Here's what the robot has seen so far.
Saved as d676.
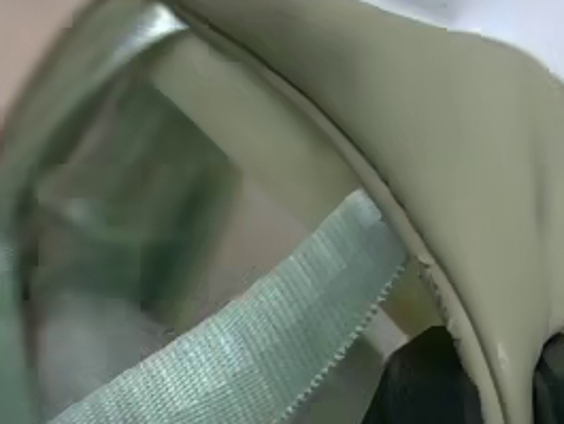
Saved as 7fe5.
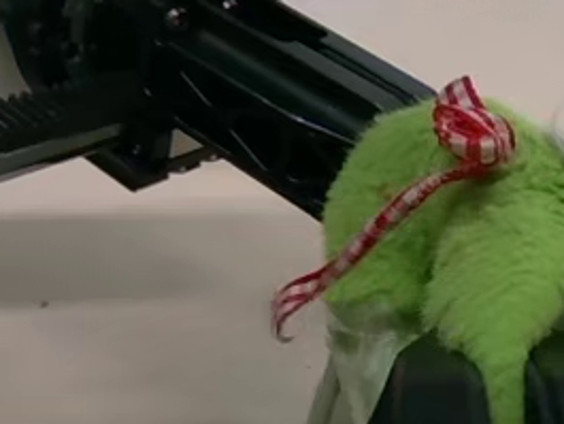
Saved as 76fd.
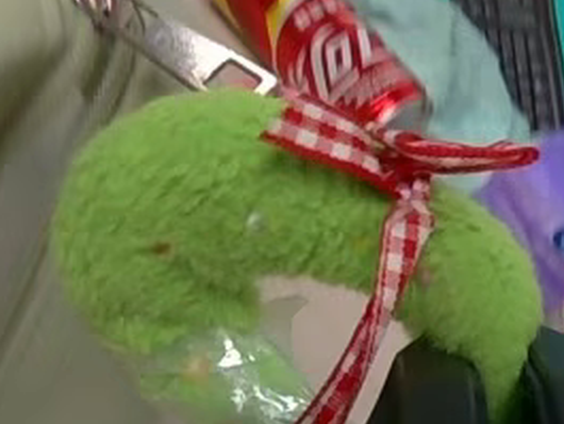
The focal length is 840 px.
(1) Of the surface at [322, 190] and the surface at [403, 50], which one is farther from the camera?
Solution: The surface at [403, 50]
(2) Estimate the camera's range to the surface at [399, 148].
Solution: Approximately 8.9 cm
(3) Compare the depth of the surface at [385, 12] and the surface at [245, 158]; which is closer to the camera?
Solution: The surface at [245, 158]
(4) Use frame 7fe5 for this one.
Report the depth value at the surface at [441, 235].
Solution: Approximately 9.6 cm
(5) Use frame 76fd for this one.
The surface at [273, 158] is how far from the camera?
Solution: Approximately 9.1 cm
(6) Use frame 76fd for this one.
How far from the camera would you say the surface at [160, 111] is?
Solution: Approximately 9.7 cm
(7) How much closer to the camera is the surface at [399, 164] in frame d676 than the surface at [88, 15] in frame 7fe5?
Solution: 8.2 cm
